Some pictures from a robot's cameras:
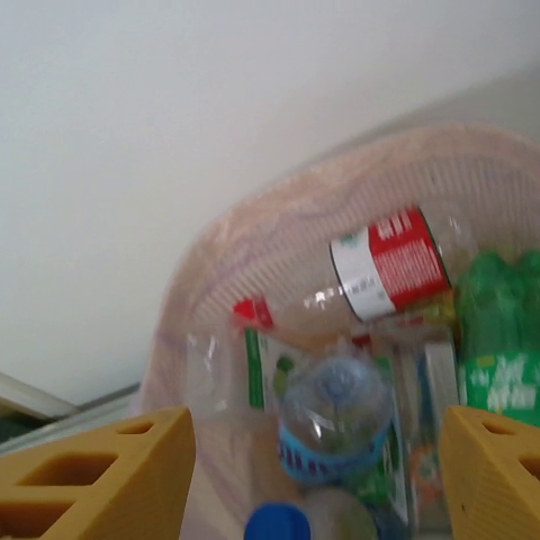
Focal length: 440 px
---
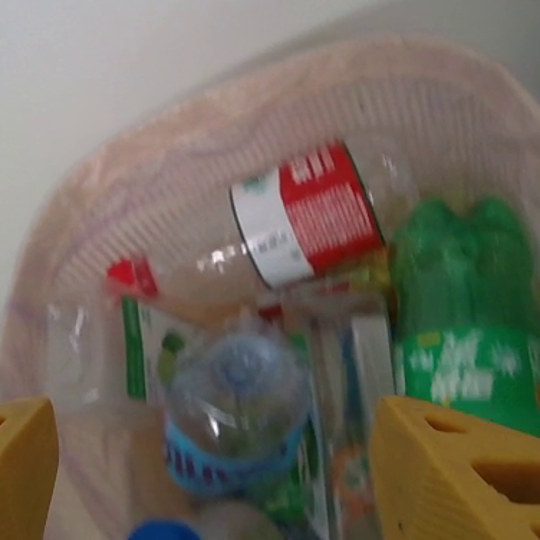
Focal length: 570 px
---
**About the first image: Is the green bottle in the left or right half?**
right

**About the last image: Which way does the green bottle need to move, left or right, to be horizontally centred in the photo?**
left

